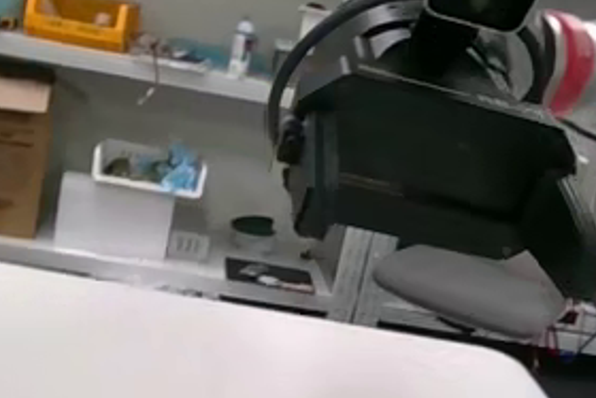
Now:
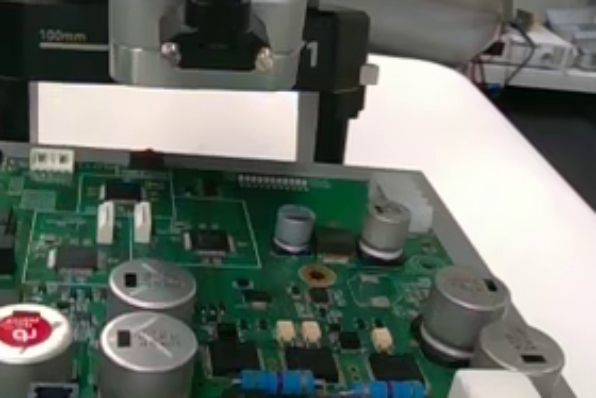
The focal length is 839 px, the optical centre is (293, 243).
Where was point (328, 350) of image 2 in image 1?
out of view
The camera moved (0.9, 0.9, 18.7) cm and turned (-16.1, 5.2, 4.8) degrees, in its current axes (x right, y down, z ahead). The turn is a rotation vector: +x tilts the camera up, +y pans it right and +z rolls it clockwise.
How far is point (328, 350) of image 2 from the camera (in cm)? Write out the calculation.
Match in image 1: out of view, so can't triangulate
Depth by eye ~ 18.2 cm
